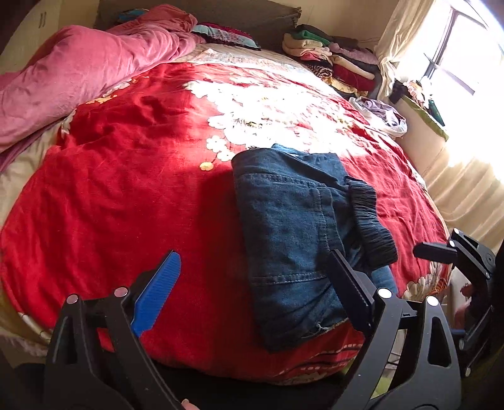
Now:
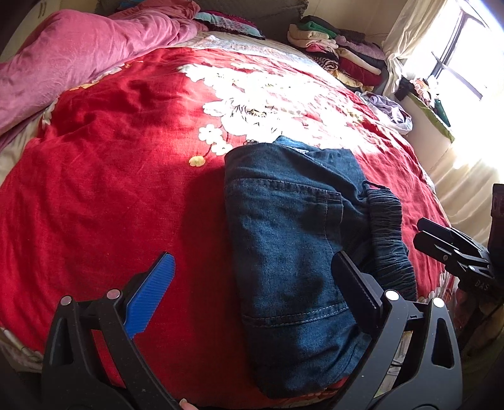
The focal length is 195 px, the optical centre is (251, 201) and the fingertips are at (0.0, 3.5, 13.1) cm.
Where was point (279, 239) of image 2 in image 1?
[282, 215]
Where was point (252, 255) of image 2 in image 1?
[261, 228]
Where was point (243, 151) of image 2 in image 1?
[247, 154]
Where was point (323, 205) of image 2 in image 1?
[314, 191]
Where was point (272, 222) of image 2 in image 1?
[276, 202]
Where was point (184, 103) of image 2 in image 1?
[192, 118]
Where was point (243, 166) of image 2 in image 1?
[248, 165]
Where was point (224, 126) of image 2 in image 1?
[227, 137]
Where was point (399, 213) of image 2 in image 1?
[373, 197]
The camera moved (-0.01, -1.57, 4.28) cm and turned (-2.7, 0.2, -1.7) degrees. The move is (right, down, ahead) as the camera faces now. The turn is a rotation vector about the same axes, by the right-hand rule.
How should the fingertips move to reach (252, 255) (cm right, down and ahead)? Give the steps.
In image 1: (261, 228)
Lens distortion: small
With the camera's turn undone = (261, 228) rotated by (2.7, -0.2, 1.7) degrees = (260, 219)
Parallax in y = 219 - 255 = -36 px
Pixels from centre = 219 - 201 = 18 px
Depth = (focal length * move down - pixels from centre * move ahead) / parallax = (195 * (-1.57) - 18 * 4.28) / (-36) = (-306.15 - 77.04) / (-36) = -383.19 / (-36) = 10.6 cm
Right of the camera = (x - centre x) * depth / focal length = (252 - 251) * 10.6 / 195 = 0.1 cm
Down from the camera = (y - centre y) * depth / focal length = (255 - 201) * 10.6 / 195 = 2.9 cm
From the fingertips = (right, down, depth) - fingertips = (0.1, 2.9, 10.6) - (0.0, 3.5, 13.1) = (0.1, -0.6, -2.5) cm
If I closed now, would that point be between the fingertips? maybe
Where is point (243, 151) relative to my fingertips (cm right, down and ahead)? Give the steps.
In image 1: (247, 154)
Lens distortion: small
With the camera's turn undone = (247, 154) rotated by (2.7, -0.2, 1.7) degrees = (248, 144)
Parallax in y = 144 - 151 = -7 px, too small to triangulate
Depth ≈ 15.5 cm
Right of the camera = (x - centre x) * depth / focal length = (243 - 251) * 15.5 / 195 = -0.6 cm
Down from the camera = (y - centre y) * depth / focal length = (151 - 201) * 15.5 / 195 = -4.0 cm
From the fingertips = (right, down, depth) - fingertips = (-0.6, -4.0, 15.5) - (0.0, 3.5, 13.1) = (-0.6, -7.5, 2.4) cm
If I closed now, would that point be between the fingertips? no
